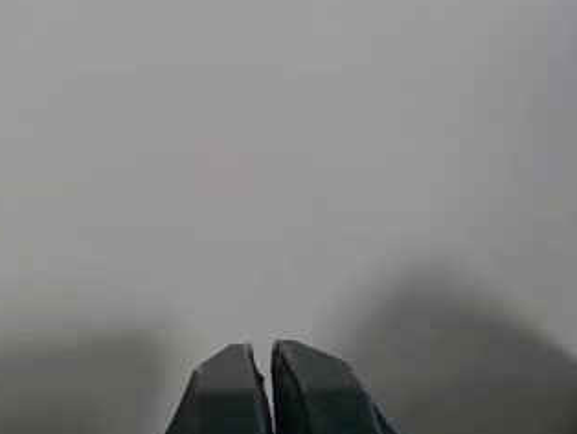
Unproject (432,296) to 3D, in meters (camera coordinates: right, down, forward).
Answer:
(0.026, 0.015, 0.137)

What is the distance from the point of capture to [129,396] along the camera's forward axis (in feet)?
0.34

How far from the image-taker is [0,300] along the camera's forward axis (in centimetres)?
10.3

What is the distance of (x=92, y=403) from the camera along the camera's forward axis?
0.10 meters

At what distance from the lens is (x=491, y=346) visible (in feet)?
0.45

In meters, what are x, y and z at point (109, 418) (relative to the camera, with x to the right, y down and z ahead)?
(-0.026, 0.030, 0.102)

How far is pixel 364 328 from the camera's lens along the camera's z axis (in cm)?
12.9

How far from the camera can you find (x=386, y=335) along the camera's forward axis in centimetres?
13.0

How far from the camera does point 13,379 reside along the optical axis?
0.10 m

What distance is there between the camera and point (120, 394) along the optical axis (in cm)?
10.5

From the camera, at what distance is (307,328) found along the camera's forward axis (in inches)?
4.87
